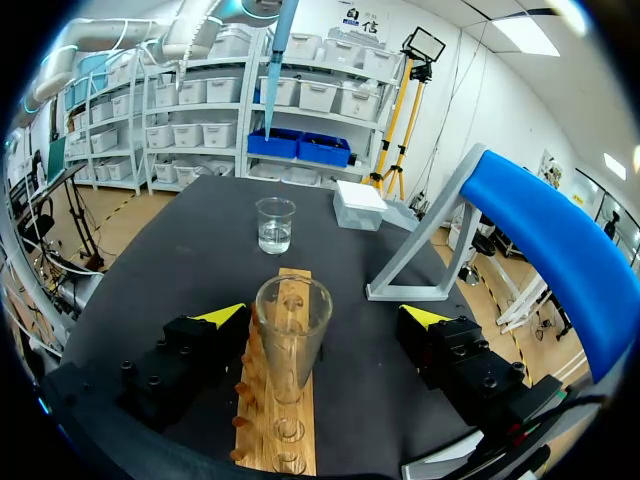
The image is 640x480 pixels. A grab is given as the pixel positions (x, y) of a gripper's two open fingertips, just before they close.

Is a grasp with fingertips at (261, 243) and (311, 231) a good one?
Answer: No

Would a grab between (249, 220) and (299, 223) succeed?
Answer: Yes

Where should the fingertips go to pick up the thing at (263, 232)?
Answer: [[249, 219], [299, 222]]

